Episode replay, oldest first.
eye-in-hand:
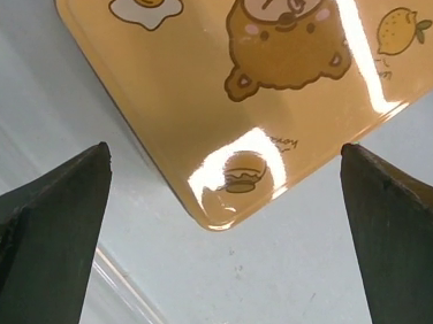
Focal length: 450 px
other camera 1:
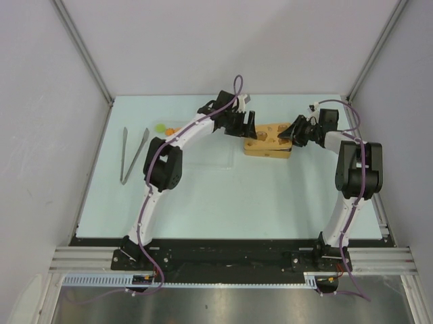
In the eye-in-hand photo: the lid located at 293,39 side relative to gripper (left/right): Right.
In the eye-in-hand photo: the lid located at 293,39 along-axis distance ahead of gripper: 1.8 in.
